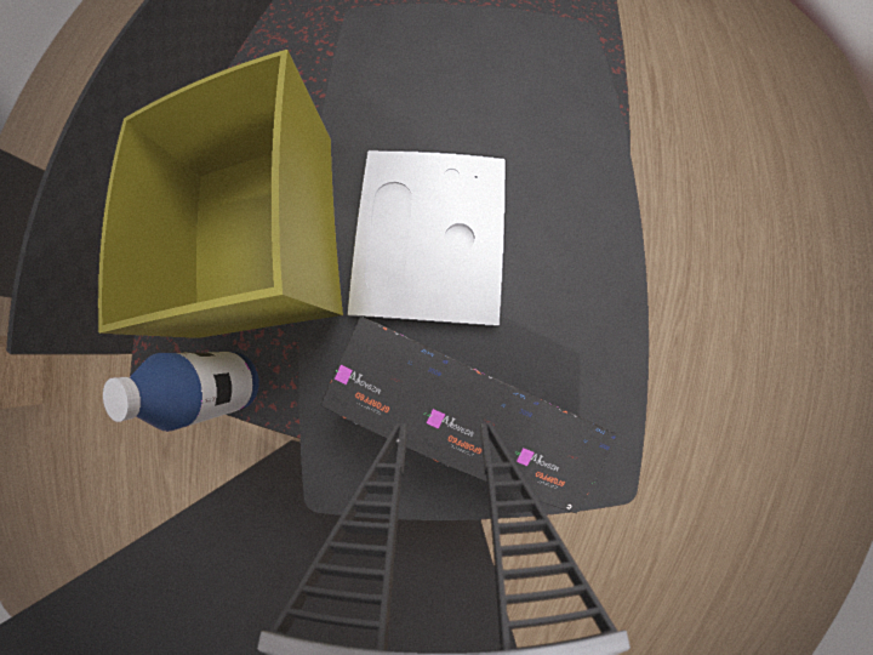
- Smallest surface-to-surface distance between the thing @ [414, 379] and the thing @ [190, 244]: 1.4 inches
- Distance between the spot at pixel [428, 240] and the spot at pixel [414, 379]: 5.8 inches
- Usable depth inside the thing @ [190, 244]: 5.7 inches
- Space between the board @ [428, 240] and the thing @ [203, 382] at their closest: 4.7 inches
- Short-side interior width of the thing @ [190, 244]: 6.6 inches
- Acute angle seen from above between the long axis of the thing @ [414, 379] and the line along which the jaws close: 25°
